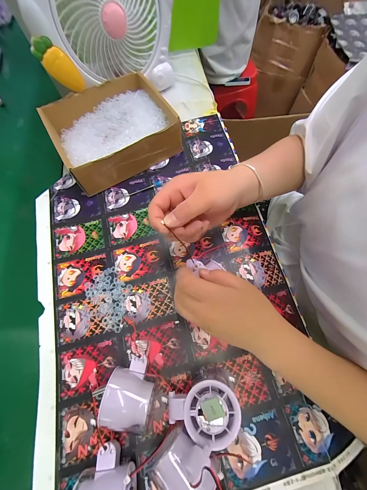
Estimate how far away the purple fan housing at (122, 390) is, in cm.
24.9
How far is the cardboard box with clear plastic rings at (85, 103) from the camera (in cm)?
39.2
